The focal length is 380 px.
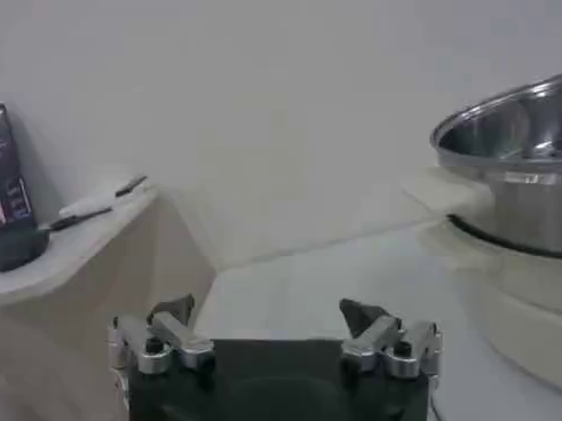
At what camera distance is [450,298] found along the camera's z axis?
0.502 metres

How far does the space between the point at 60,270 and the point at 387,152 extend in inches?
21.38

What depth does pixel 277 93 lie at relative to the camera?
65.6 cm

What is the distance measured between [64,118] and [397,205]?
2.134 ft

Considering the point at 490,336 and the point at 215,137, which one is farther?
the point at 215,137

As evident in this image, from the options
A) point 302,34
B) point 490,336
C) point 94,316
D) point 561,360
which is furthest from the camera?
point 94,316

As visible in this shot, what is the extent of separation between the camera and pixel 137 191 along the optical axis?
26.54 inches

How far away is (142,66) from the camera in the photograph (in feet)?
2.143

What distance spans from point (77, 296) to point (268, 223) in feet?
1.573

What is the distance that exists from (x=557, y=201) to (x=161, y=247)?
66.3cm

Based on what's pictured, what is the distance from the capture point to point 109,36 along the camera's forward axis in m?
0.638

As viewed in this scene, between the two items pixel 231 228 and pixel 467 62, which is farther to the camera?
pixel 231 228

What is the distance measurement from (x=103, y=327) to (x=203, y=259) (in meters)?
0.314

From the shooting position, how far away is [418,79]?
0.637m

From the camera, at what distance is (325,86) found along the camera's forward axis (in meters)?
0.649

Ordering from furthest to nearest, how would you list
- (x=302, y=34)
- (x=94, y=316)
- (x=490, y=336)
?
(x=94, y=316)
(x=302, y=34)
(x=490, y=336)

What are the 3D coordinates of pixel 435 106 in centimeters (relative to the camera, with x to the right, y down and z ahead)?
(25.5, -17.3, 65.1)

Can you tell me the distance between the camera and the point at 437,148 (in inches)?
14.68

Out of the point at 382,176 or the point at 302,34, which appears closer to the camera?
the point at 302,34

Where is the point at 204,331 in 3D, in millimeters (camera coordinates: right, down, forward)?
(-121, 189, 583)

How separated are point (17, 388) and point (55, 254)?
0.700m

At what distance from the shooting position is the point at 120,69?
65.7cm

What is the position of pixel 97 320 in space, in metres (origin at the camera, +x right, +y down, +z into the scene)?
(-0.425, 0.256, 0.839)
